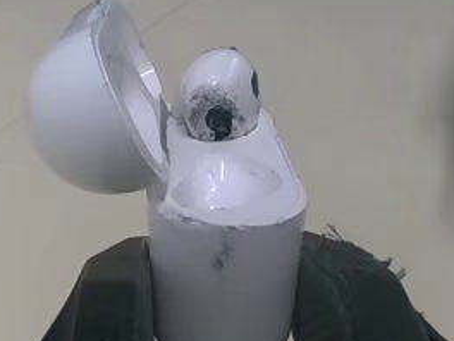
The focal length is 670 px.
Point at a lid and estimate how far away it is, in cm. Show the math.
Location: (95, 90)
Edges: (94, 4), (100, 192)
Span in the image = sqrt((100 - 94)**2 + (192 - 4)**2) = 188 px
Real span ~ 2.4 cm
Depth = focal length * real span / span in the image = 670 * 2.4 / 188 = 8.6 cm
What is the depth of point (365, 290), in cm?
7.4
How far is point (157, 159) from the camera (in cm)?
8.2
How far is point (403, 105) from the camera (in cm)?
34.8
